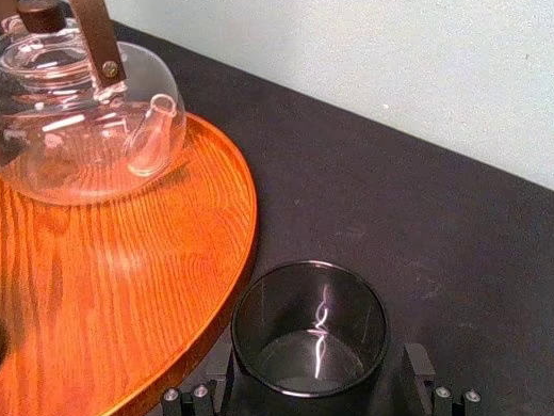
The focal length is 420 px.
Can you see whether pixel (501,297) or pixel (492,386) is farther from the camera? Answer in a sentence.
It's pixel (501,297).
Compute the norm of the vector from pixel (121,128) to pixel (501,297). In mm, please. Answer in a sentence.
It's about 257 millimetres.
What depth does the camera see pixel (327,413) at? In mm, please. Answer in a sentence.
It's roughly 165 millimetres from the lens.
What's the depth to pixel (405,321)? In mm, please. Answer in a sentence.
That's 229 millimetres.
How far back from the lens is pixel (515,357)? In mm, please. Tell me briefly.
208 millimetres or so.
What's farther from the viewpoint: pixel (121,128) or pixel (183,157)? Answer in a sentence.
Pixel (183,157) lies farther out.
